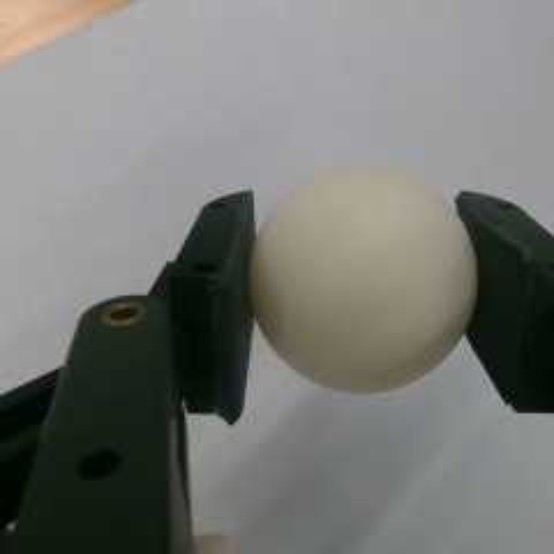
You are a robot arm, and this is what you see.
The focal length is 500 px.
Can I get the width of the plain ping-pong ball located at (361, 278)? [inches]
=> 1.8 inches, roughly.
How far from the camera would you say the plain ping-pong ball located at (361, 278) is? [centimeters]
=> 9.1 centimeters.
